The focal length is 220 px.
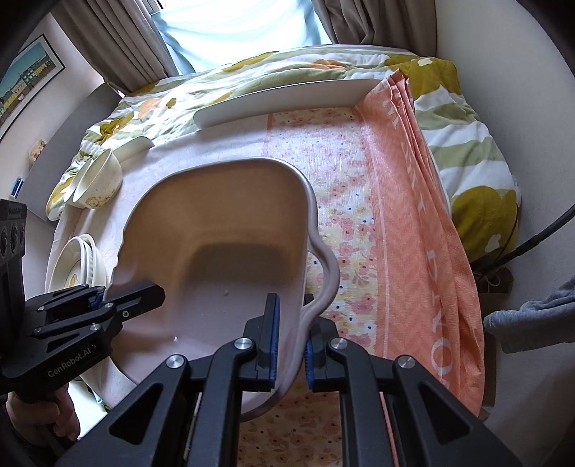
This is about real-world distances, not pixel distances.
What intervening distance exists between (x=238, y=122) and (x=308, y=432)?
13.16 inches

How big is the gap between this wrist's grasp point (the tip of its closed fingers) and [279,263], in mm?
39

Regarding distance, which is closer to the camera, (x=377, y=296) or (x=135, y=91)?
(x=377, y=296)

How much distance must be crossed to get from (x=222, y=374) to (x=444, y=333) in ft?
0.42

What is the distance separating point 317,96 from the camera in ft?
0.72

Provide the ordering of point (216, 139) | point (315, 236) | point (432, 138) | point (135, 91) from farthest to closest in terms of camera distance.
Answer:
point (135, 91) → point (432, 138) → point (216, 139) → point (315, 236)

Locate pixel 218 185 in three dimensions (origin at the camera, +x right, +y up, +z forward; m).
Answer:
(-0.049, 0.042, 0.146)

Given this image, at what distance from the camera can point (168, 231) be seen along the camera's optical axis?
165 mm

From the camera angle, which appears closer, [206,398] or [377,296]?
[206,398]

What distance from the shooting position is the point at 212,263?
174 millimetres

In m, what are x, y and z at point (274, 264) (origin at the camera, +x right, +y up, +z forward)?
(-0.010, -0.014, 0.161)

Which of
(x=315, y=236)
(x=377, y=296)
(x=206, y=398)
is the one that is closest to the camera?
(x=206, y=398)

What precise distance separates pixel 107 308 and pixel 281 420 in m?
0.14

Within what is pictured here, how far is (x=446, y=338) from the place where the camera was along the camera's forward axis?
99 millimetres

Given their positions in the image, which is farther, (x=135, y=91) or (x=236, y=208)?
(x=135, y=91)

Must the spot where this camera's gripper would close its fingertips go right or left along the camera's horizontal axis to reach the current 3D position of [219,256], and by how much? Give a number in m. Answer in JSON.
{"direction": "left", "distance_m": 0.057}

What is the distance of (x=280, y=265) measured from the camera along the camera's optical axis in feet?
0.52

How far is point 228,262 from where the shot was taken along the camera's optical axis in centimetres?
17.1

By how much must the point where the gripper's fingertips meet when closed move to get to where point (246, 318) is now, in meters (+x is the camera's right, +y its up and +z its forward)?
(-0.031, -0.017, 0.022)

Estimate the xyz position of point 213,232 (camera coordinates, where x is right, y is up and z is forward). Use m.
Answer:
(-0.063, 0.010, 0.178)

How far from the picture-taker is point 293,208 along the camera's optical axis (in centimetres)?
13.5

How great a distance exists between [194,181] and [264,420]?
178 millimetres

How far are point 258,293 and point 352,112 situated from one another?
0.730 feet

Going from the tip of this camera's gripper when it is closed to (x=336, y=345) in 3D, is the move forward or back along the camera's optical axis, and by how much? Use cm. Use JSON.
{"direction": "back", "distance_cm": 5.3}

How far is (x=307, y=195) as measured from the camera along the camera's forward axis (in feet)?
0.36

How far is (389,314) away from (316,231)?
8.1cm

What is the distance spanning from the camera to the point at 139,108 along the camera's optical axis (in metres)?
0.91
